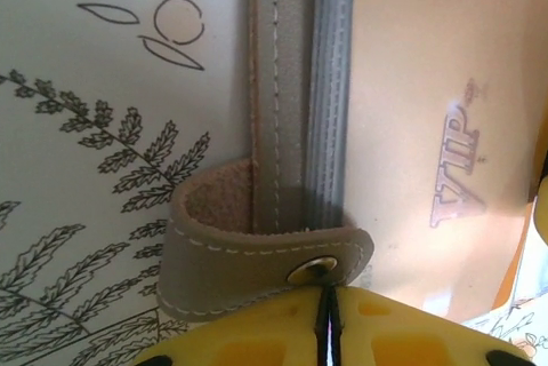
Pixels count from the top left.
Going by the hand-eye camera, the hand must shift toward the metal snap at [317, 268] up.
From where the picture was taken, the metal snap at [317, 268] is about 3 inches away.
